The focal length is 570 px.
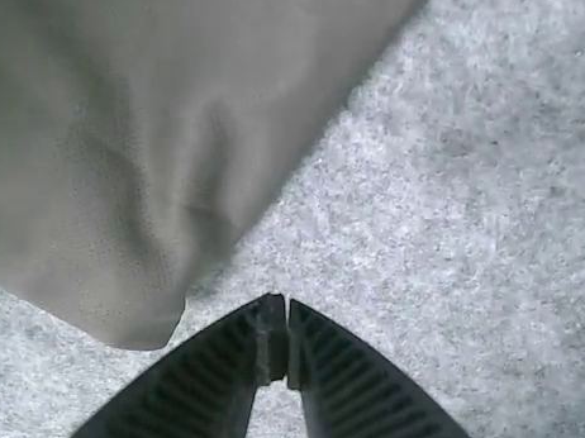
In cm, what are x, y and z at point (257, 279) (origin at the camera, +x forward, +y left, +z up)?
(19.7, 1.2, -2.1)

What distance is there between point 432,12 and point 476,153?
4.4 cm

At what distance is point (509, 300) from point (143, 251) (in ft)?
0.41

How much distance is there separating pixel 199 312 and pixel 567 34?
0.480 ft

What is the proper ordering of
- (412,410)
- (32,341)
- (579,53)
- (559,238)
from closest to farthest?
(412,410) → (579,53) → (559,238) → (32,341)

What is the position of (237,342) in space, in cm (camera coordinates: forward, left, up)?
(11.5, 1.1, -2.5)

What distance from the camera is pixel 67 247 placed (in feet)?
0.62

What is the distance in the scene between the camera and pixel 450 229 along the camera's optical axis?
0.18 meters

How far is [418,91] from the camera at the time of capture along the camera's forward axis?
163mm

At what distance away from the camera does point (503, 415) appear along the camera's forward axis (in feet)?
0.71

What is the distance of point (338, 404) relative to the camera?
98 mm

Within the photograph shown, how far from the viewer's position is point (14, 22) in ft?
0.53

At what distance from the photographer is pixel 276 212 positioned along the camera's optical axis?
0.605 ft

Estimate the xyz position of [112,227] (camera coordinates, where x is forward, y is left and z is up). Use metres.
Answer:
(0.185, 0.057, -0.003)

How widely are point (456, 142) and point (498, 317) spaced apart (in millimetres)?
68

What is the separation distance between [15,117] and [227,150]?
0.202 ft

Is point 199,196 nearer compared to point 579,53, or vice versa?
point 579,53

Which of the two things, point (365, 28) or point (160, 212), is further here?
point (160, 212)

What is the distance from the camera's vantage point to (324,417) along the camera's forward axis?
0.315ft

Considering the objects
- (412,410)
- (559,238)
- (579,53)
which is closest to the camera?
(412,410)

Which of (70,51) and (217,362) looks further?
(70,51)

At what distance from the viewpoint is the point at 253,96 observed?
0.545 ft
